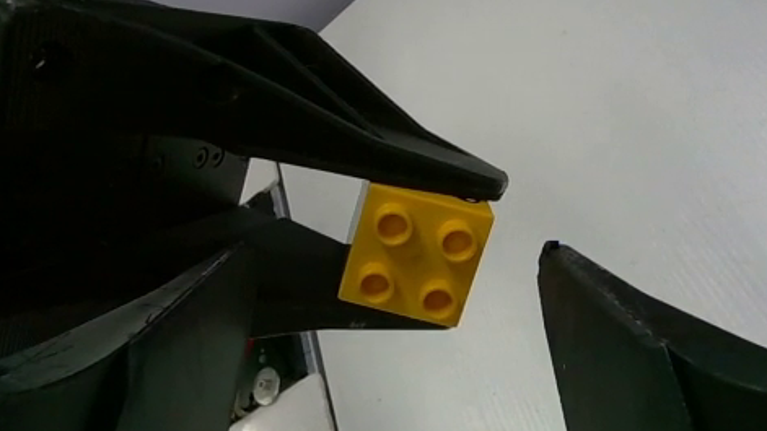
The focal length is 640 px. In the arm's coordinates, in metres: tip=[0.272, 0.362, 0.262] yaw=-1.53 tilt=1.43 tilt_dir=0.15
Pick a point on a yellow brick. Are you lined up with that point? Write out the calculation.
Yellow brick: pixel (417, 249)
Where the gripper would land if lowered straight down: (694, 416)
Gap right in the image ≈ 0.001 m
Gap up in the image ≈ 0.004 m
Image right, in the arm's axes = (cos(yaw), sin(yaw)) = (cos(-1.53), sin(-1.53)) = (0.041, -0.999)
Image up, in the arm's axes = (-sin(yaw), cos(yaw)) = (0.999, 0.041)
Move = gap right × image right + gap up × image up = 0.001 × (0.041, -0.999) + 0.004 × (0.999, 0.041) = (0.004, -0.001) m
Goal = tip + move = (0.272, 0.362) + (0.004, -0.001) = (0.276, 0.361) m
Distance to move = √(0.004² + (-0.001)²) = 0.004 m
Lined up (within 0.02 m)? 0.004 < 0.02, so yes
